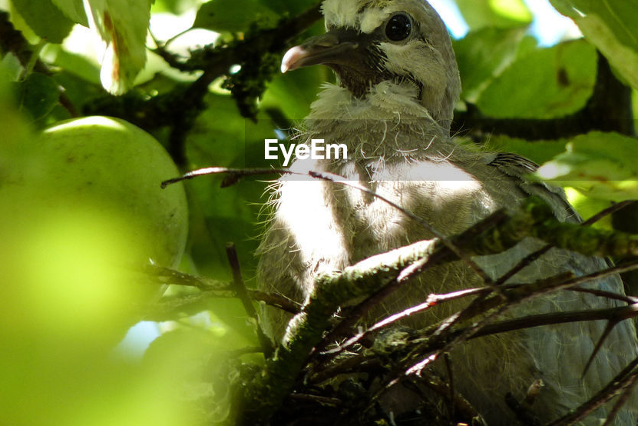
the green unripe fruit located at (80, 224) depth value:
0.36 m
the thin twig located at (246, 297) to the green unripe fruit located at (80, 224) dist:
0.05 m
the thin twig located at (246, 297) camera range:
0.35 m
